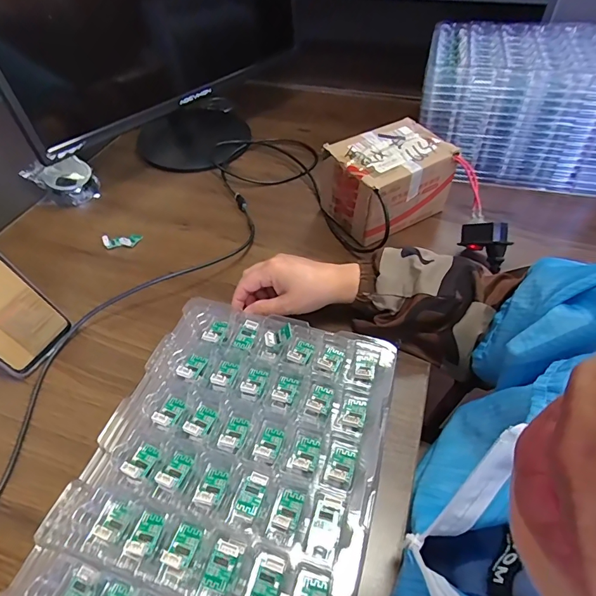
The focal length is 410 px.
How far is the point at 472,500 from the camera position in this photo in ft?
0.75

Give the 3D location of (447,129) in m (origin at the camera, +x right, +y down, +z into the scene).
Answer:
(0.214, -0.242, 0.582)

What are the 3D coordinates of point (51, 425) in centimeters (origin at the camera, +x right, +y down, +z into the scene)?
(-23.1, 11.9, 37.9)

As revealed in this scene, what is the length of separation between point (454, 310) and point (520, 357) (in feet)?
0.35

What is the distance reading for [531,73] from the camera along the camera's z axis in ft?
1.66

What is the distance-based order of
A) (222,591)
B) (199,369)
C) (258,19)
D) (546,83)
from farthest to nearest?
(258,19) → (546,83) → (199,369) → (222,591)

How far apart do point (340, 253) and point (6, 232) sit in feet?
1.51

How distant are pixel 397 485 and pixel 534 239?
37.2 centimetres

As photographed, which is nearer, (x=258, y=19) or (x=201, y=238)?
(x=201, y=238)

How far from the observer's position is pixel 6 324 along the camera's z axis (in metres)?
0.40

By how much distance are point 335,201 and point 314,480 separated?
361 millimetres

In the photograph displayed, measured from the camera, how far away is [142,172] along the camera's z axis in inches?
26.13

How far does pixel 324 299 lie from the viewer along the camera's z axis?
16.50 inches

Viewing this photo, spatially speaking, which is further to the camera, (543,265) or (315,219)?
(315,219)

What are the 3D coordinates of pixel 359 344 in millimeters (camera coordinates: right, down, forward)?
(57, 44, 380)

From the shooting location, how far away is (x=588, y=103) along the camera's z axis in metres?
0.49

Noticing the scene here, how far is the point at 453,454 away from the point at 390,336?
5.50 inches

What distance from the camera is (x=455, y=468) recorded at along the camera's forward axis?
298 mm

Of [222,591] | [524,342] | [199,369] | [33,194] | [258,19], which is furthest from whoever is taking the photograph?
[258,19]

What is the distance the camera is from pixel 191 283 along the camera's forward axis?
0.50 m

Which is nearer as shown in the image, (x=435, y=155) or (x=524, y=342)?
(x=524, y=342)

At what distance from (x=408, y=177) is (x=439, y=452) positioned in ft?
1.02

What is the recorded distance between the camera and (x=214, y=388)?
0.36 meters
